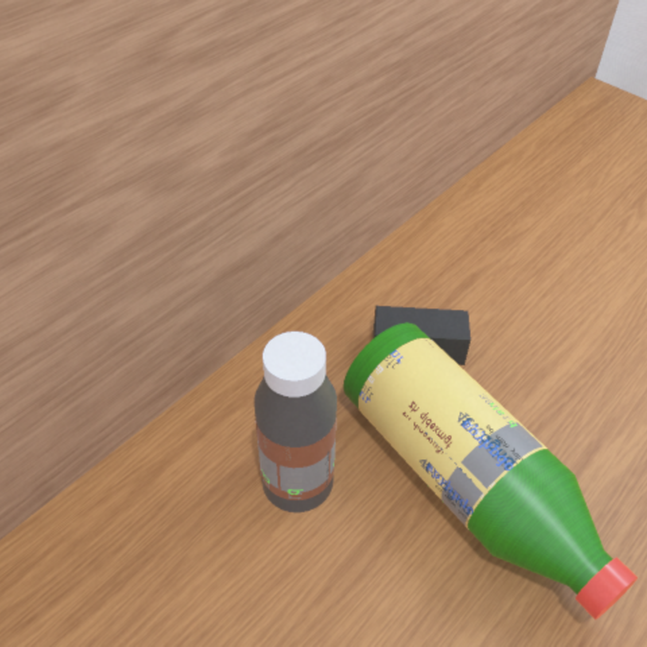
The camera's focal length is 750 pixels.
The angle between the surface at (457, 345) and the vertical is 1°.
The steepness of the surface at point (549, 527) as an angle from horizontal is 37°.
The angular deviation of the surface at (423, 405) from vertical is 60°.
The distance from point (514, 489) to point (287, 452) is 11.7 cm.
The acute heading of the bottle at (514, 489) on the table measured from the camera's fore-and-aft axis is 37°.
